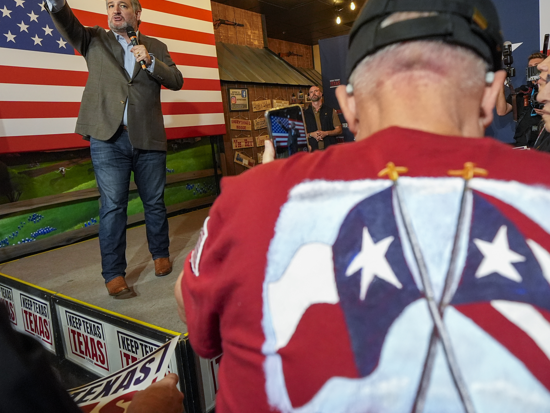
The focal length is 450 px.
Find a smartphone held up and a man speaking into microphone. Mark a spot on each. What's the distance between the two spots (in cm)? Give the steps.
Smartphone held up: pixel (287, 130), depth ≈ 125.3 cm
Man speaking into microphone: pixel (120, 121), depth ≈ 244.2 cm
Difference in the image plane ≈ 103.3 cm
Depth difference = 244.2 − 125.3 = 118.9 cm
Straight-line distance = √(difference in the image plane² + depth difference²) = √(103.3² + 118.9²) = 157.5 cm
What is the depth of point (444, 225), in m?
0.79
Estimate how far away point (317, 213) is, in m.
0.83
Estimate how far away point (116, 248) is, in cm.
238.1
